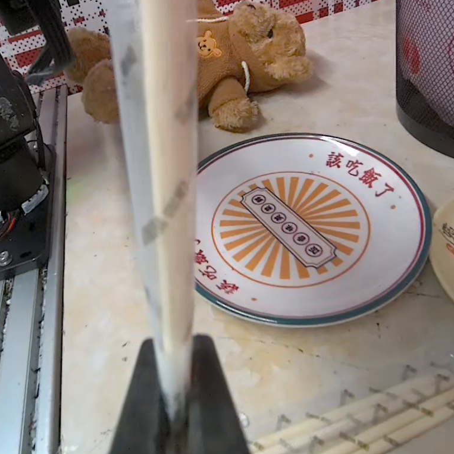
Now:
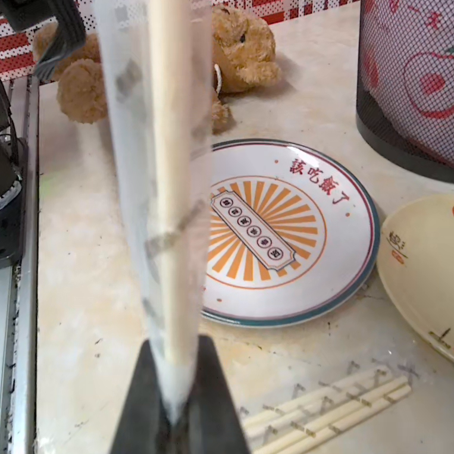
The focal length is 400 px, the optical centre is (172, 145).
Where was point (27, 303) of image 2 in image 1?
[52, 306]
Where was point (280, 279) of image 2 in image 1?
[320, 276]
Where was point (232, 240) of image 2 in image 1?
[266, 237]
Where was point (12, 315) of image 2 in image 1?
[38, 318]
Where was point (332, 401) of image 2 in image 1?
[387, 409]
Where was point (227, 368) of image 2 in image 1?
[264, 372]
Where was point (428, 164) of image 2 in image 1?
out of view
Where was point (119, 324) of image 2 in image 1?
[147, 326]
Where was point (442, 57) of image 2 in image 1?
out of view
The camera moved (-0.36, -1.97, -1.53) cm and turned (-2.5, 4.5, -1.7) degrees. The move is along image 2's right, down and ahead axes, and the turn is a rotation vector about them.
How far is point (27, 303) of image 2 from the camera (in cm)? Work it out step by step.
Match in image 1: (52, 306)
Lens distortion: small, but non-square pixels can throw off triangulation
Depth by eye ~ 33.5 cm
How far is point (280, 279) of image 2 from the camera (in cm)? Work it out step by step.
Match in image 1: (320, 276)
Lens distortion: small, but non-square pixels can throw off triangulation
Depth by eye ~ 30.9 cm
